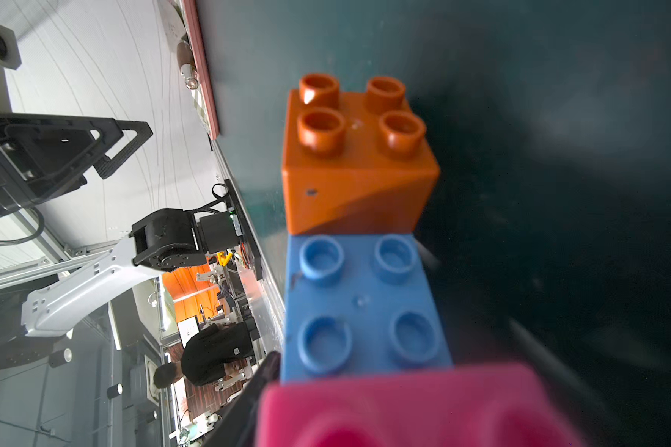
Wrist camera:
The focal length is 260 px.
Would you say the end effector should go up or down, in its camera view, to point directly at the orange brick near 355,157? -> up
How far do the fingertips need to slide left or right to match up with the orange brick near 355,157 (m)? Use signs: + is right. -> 0.006
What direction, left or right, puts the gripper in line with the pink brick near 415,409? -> right
